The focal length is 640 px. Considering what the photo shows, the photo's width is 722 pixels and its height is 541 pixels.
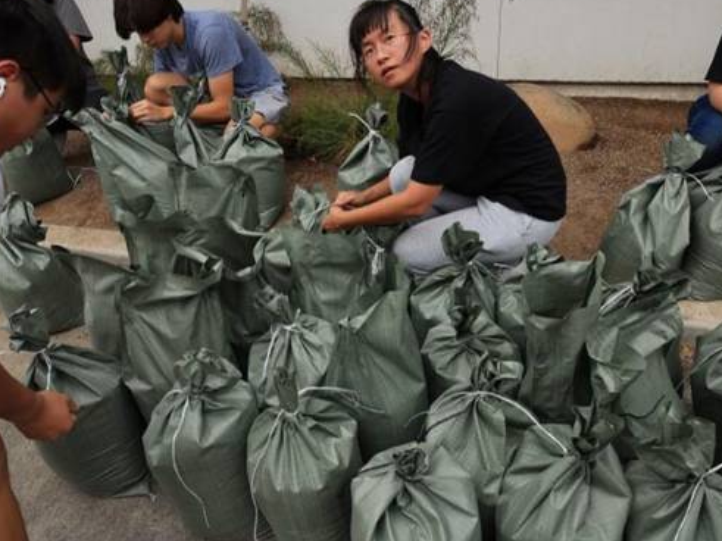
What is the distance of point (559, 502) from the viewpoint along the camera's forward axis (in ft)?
4.24

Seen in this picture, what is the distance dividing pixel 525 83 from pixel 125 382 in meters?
3.60

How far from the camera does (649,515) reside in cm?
127

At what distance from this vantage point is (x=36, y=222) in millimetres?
2413

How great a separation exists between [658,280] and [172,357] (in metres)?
1.29

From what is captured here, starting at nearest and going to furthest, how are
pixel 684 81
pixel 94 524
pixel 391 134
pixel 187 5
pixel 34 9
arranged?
pixel 34 9 → pixel 94 524 → pixel 391 134 → pixel 684 81 → pixel 187 5

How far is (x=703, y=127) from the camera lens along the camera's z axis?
2481mm

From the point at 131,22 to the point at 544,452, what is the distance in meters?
2.50

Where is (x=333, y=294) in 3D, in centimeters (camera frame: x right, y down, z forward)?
(-9, 7, 201)

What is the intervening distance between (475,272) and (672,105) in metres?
3.23

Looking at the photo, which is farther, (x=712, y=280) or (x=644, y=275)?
(x=712, y=280)

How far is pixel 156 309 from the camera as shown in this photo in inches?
68.9

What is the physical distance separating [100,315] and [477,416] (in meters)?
1.21

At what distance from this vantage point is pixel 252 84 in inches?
135

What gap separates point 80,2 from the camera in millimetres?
5407

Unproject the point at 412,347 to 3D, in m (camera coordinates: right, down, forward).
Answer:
(0.13, 0.20, 1.67)

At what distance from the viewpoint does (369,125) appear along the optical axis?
2.62 metres

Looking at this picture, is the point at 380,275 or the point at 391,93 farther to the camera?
the point at 391,93

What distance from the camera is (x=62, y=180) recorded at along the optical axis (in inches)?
144

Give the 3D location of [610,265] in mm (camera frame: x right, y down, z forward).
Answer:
(945, -22, 2415)

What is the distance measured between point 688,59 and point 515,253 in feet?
9.41

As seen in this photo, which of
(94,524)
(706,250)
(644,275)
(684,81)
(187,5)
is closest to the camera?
(644,275)

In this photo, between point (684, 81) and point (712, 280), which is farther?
point (684, 81)
